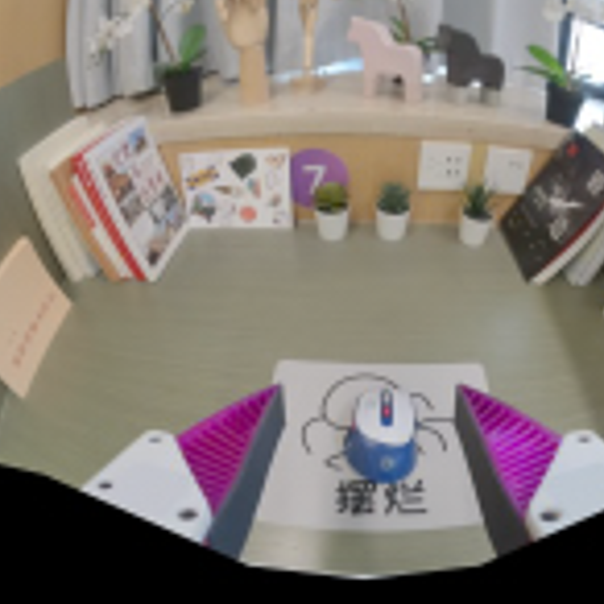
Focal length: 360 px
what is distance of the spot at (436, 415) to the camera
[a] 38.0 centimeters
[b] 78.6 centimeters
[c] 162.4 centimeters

a

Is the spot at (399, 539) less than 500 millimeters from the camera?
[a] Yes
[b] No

a

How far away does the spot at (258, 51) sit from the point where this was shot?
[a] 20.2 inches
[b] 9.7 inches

a

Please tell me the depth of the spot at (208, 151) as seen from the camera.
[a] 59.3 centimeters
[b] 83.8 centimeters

a

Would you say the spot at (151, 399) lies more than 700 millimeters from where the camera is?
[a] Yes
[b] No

b

